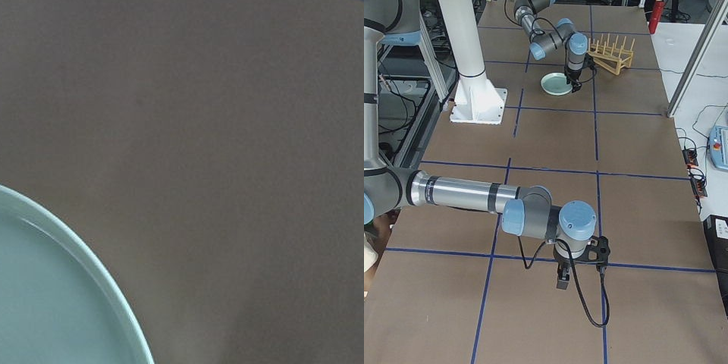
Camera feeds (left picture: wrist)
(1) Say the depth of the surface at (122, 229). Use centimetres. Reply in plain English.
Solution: Looking through the camera, the surface at (122, 229) is about 17.8 cm away.
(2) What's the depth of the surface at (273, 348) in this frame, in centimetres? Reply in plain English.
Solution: In this image, the depth of the surface at (273, 348) is roughly 16.3 cm.
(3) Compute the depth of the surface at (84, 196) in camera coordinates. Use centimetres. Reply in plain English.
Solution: From the viewpoint of this photo, the surface at (84, 196) is 18.2 cm away.
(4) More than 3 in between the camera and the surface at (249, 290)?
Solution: Yes
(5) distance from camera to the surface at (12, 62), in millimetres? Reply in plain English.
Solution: The estimated depth of the surface at (12, 62) from the camera is 194 mm.
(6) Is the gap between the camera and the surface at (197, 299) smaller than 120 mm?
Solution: No
